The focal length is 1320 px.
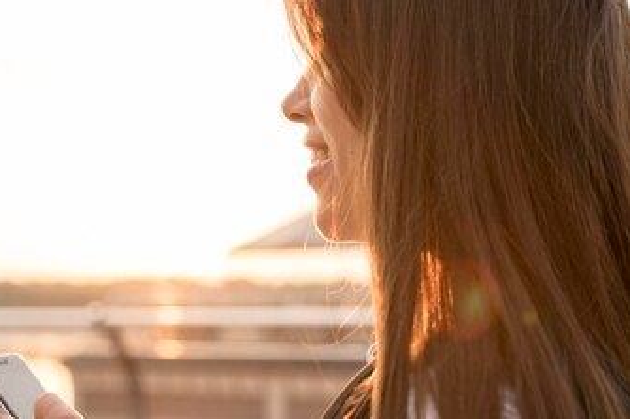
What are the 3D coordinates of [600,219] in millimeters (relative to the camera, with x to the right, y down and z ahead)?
(302, 11, 1409)

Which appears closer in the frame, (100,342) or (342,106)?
(342,106)

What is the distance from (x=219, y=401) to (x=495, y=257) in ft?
22.1

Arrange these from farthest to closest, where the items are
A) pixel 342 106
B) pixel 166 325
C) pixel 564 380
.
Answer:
pixel 166 325
pixel 342 106
pixel 564 380

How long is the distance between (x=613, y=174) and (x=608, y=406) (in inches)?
11.4

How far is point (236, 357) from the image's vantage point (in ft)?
25.9

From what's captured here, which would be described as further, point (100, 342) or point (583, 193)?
point (100, 342)

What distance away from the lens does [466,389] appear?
1.21 metres

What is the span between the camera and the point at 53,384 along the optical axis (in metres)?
7.27

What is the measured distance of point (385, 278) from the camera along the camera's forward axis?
133 cm

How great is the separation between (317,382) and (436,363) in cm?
674

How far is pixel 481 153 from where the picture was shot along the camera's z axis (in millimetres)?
1339

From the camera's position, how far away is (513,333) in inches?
48.9

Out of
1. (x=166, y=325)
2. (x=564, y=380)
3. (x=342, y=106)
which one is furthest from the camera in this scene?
(x=166, y=325)

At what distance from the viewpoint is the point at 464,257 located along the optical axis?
131 centimetres

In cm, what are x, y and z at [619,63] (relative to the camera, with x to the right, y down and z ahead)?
(34, -16, 150)

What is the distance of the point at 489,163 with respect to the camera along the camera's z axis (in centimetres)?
134

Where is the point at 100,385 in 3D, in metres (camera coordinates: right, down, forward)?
(-1.25, 1.03, 7.67)

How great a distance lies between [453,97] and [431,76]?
3 cm

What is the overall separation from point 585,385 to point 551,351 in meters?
0.05

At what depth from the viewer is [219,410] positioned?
790 centimetres

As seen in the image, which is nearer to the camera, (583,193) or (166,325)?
(583,193)

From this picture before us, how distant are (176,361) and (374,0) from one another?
21.6 ft
